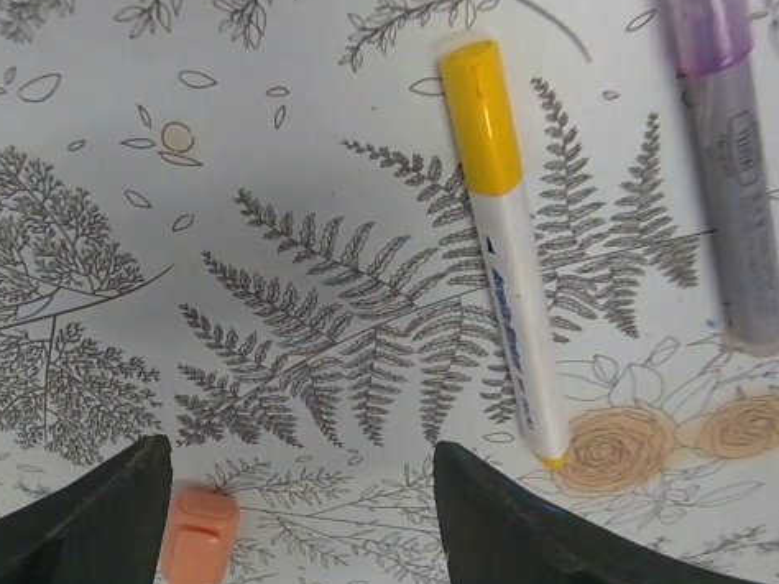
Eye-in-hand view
1. Looking at the picture, what's the actual width of the yellow-orange cap at <474, 73> in inches?
0.5 in
2. How much distance lies between the purple pen at <707, 2> and the yellow-orange cap at <474, 73>, point to point in inches?
1.8 in
3. Along whichever side is longest, how long is the yellow-orange cap at <474, 73> in inches?
1.2 in
4. Order the yellow-orange cap at <474, 73> and the orange cap at <204, 517> by distance to the camera: which is closest?
The yellow-orange cap
